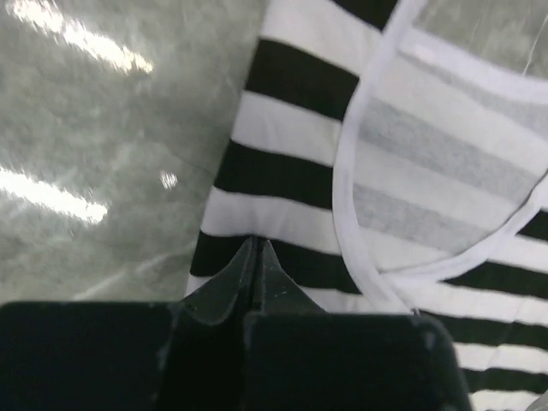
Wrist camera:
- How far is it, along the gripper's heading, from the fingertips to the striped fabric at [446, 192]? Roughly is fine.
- 4cm
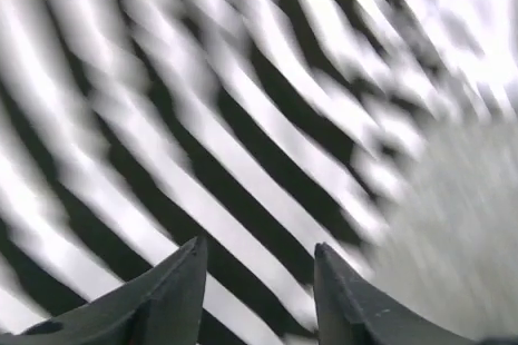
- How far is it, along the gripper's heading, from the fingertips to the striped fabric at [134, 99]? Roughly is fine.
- 13cm
